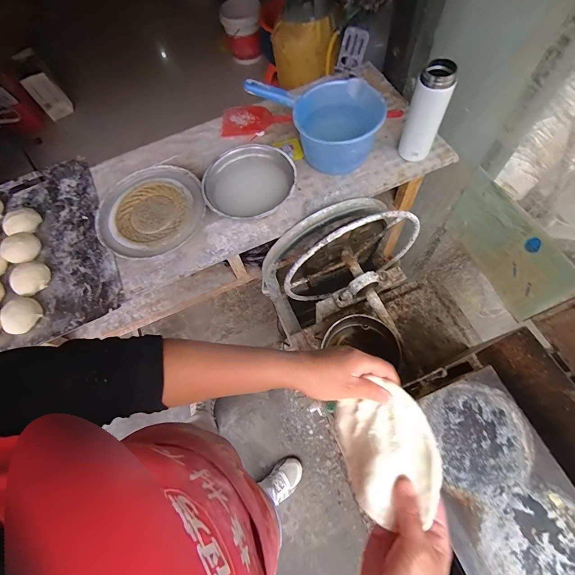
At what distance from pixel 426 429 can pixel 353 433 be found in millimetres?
80

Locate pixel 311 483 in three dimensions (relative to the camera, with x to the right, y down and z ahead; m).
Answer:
(0.091, 0.738, 1.172)

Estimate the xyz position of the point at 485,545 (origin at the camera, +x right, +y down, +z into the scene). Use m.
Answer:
(0.271, 0.354, 0.428)

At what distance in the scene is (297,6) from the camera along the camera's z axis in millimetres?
1457

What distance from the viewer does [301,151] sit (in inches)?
29.24

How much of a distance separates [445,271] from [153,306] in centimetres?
81.4

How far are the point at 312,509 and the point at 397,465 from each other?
3.396ft

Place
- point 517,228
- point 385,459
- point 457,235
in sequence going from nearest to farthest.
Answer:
point 385,459 → point 517,228 → point 457,235

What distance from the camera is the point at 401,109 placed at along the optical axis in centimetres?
75.1

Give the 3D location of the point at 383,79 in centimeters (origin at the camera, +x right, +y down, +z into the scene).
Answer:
(25.1, -54.1, 81.3)

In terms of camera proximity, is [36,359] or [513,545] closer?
[36,359]

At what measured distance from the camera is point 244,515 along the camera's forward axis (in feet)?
1.30

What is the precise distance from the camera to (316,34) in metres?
1.37

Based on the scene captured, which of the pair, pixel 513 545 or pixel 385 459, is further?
pixel 513 545

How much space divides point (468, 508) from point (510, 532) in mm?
53

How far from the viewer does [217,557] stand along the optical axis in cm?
26.5

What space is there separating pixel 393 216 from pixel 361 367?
0.31m

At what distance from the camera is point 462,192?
0.75m

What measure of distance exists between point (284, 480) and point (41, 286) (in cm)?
98.7

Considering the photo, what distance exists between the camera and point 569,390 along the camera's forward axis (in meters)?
0.43

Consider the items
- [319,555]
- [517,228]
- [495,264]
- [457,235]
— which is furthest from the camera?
[319,555]

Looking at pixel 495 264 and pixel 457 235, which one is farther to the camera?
pixel 457 235

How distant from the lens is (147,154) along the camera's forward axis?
2.503ft
